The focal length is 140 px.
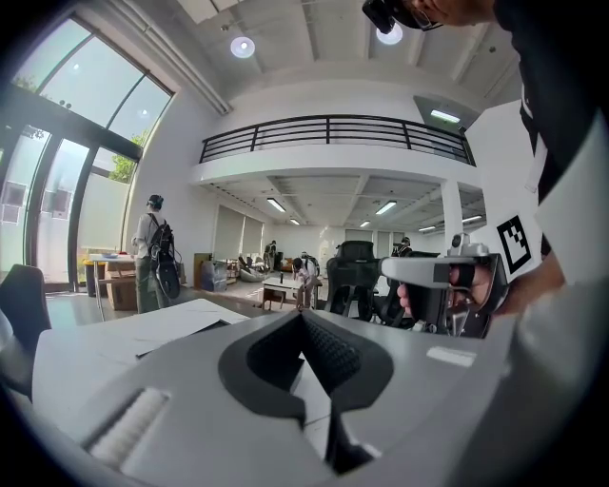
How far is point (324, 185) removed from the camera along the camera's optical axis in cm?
334.2

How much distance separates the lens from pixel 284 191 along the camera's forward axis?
374.6 cm

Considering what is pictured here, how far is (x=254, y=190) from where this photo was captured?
3.888 meters

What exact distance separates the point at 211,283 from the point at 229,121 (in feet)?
14.311

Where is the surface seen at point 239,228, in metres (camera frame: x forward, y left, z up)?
(5.177, 2.325, 0.462)

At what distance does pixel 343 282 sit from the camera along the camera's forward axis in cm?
117.1

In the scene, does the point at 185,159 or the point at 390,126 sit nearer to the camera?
the point at 390,126

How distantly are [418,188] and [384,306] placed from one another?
313.5 cm

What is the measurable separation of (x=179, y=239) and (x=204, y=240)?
0.775 m

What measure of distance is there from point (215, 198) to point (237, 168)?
6.064ft

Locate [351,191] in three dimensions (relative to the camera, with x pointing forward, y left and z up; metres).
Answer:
(3.458, -1.303, 1.268)

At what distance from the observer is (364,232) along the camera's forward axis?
5.395 metres

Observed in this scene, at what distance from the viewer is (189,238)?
3.049 meters

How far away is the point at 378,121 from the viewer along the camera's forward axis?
2156 millimetres

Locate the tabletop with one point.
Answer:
[114, 332]

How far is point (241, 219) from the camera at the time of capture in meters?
5.229

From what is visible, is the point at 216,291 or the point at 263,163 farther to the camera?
the point at 216,291
